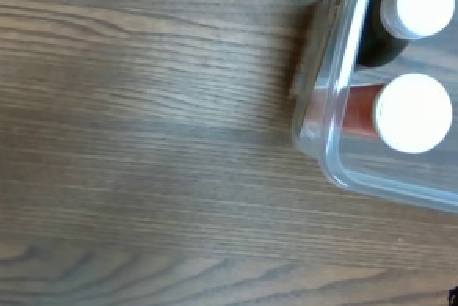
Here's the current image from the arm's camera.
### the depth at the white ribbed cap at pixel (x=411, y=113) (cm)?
Around 21.7 cm.

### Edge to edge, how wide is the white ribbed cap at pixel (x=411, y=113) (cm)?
My estimate is 3.5 cm.

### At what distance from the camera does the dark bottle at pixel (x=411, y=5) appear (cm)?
The dark bottle at pixel (x=411, y=5) sits about 24.0 cm away.

